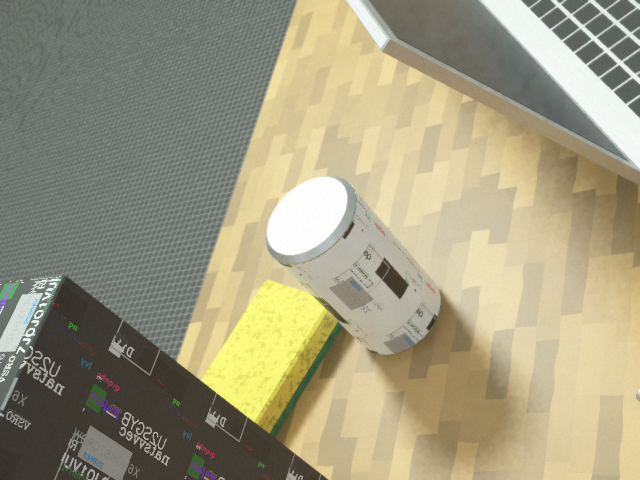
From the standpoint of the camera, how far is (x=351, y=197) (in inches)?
24.04

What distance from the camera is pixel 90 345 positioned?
37.8 centimetres

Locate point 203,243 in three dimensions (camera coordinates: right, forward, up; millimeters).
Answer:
(-239, 2074, -7)

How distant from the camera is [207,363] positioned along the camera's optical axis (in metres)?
0.78

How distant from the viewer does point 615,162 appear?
2.052ft

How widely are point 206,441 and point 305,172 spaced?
45.1 cm

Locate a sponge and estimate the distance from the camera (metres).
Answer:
(273,354), 0.709 metres

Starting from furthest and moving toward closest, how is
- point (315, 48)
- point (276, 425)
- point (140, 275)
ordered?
point (140, 275), point (315, 48), point (276, 425)

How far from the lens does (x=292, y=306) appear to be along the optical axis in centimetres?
72.7

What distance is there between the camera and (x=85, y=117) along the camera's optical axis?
267.8 cm

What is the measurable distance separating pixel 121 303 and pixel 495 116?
4.825 ft

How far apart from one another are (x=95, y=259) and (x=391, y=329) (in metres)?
1.69

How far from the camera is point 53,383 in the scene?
0.36 meters

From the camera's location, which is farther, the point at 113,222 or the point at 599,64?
the point at 113,222

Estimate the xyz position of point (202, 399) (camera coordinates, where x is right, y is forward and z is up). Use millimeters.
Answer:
(-49, 424, -67)

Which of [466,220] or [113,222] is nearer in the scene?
[466,220]

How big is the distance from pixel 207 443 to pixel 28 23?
3.09m

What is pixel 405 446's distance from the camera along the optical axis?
0.63 metres
